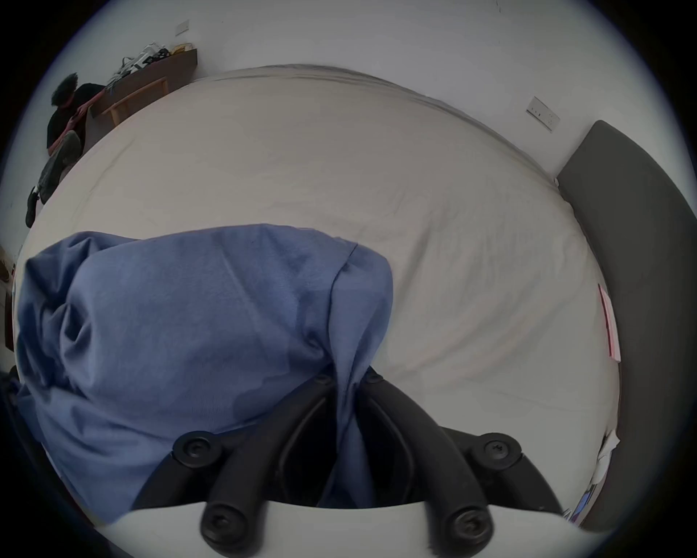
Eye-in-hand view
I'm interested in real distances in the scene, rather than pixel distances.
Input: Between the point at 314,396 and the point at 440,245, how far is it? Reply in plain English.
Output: Straight line: 0.169 m.
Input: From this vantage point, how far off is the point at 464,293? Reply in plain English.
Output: Roughly 0.163 m.
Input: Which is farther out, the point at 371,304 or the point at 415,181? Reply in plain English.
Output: Probably the point at 415,181.
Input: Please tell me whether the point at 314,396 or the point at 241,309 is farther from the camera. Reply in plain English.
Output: Looks like the point at 241,309.
